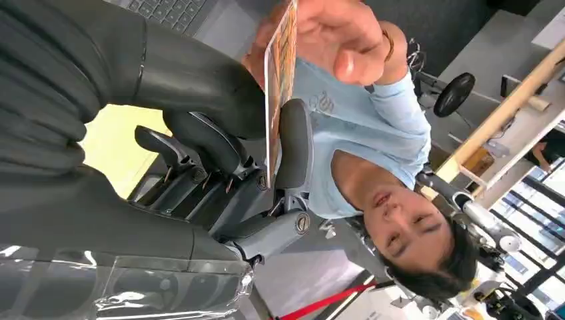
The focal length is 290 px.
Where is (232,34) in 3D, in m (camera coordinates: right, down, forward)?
(-0.094, -0.237, 0.533)

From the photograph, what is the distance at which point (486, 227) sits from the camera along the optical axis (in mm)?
1538

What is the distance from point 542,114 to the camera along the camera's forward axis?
2.189 m

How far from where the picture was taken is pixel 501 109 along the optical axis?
2.112 metres

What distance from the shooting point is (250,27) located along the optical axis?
545 millimetres

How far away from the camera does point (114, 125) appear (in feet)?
1.711

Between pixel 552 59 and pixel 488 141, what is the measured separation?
2.186 ft

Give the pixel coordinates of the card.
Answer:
(280,74)

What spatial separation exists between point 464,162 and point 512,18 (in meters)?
1.387

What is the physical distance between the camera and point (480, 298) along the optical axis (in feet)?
5.013

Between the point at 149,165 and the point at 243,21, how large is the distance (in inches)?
14.13

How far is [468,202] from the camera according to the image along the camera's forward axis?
1.607 metres

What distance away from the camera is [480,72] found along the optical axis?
2.602m

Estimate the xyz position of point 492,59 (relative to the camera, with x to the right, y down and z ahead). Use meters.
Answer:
(1.884, -0.929, 2.573)

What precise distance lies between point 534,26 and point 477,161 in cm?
125.3
